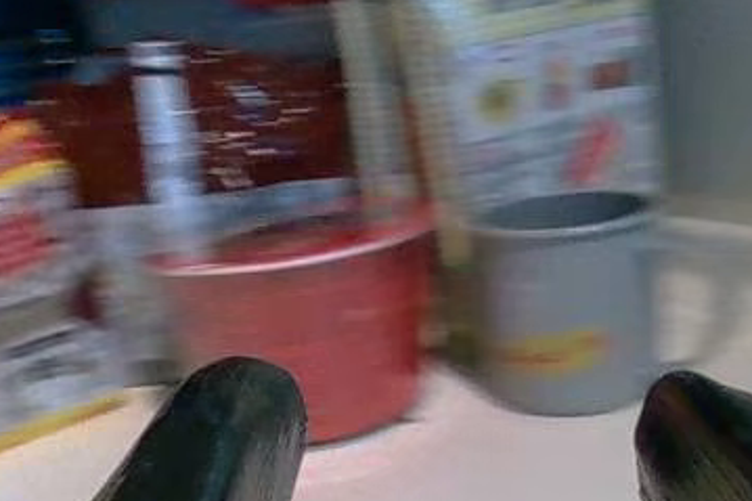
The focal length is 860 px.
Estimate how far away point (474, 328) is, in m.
0.38
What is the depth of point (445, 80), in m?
0.39
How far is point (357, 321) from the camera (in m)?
0.34
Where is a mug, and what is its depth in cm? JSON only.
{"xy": [560, 302], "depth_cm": 33.9}
